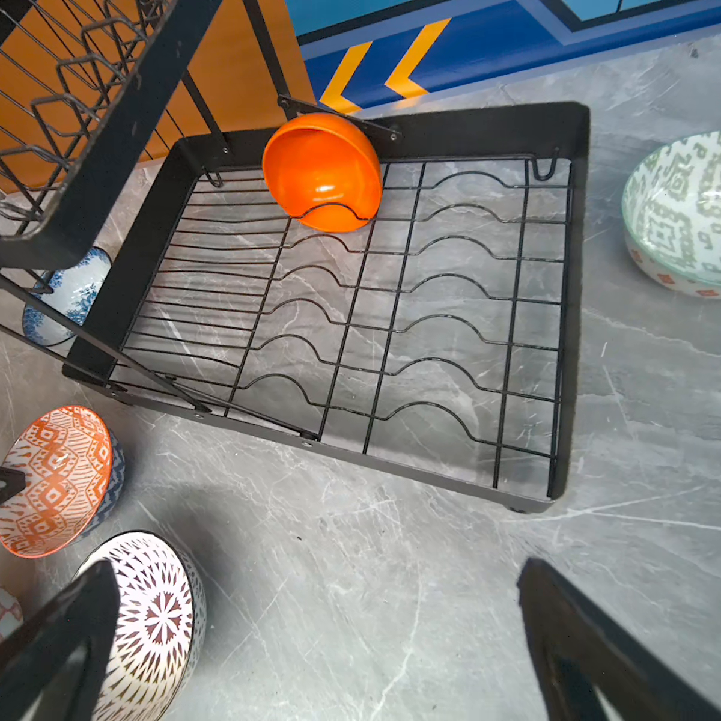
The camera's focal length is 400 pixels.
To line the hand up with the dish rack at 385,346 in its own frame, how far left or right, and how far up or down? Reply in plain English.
The in-plane displacement from the gripper axis to the dish rack at 385,346 amounts to 62 mm right and 66 mm down.
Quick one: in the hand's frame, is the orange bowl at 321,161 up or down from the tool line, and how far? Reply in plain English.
The up/down move of the end effector in its own frame that lines it up with the orange bowl at 321,161 is 65 mm up.
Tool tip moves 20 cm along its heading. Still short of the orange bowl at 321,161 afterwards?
yes
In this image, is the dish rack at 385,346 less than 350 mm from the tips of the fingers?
yes
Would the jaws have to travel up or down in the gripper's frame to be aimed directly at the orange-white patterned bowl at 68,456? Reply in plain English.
In the gripper's frame, pointing straight at the orange-white patterned bowl at 68,456 requires the gripper to move down.
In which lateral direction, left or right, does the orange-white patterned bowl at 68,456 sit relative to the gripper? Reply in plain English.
Relative to the gripper, the orange-white patterned bowl at 68,456 is on the left.
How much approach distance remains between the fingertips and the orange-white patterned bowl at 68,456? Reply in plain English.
In the pointing direction, the distance still to close between the jaws and the orange-white patterned bowl at 68,456 is 238 mm.
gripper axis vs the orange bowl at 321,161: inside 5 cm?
no
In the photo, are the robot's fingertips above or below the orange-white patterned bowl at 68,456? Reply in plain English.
The robot's fingertips appear below the orange-white patterned bowl at 68,456 in the photo.
